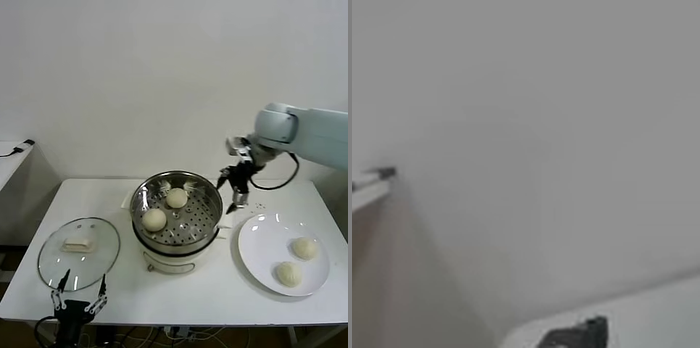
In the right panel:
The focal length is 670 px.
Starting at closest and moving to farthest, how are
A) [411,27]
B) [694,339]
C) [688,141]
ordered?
[694,339] → [688,141] → [411,27]

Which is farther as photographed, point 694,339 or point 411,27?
point 411,27

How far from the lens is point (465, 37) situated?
778mm

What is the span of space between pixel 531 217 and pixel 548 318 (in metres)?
0.121

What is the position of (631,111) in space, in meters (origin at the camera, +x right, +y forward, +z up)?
(0.117, 0.739, 0.070)

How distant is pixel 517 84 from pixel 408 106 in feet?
0.430

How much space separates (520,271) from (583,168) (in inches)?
5.92

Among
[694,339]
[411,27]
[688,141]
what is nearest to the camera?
[694,339]

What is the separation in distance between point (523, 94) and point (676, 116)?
0.565 ft

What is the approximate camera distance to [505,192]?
0.805 metres

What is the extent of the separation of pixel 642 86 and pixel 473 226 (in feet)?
0.856

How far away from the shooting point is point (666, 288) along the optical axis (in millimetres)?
735

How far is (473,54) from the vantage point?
2.558 feet

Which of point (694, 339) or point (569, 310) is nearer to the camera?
point (694, 339)

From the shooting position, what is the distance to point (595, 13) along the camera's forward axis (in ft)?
2.386

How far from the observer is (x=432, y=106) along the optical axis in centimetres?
80.8

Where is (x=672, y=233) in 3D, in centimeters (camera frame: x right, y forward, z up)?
(16.7, 75.7, -6.8)

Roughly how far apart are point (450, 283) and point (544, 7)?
34.7 cm

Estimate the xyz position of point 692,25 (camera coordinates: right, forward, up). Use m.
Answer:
(0.176, 0.698, 0.159)

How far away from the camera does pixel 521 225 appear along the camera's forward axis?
0.808 meters

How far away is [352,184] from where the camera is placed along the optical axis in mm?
821

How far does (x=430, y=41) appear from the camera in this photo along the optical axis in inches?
31.17
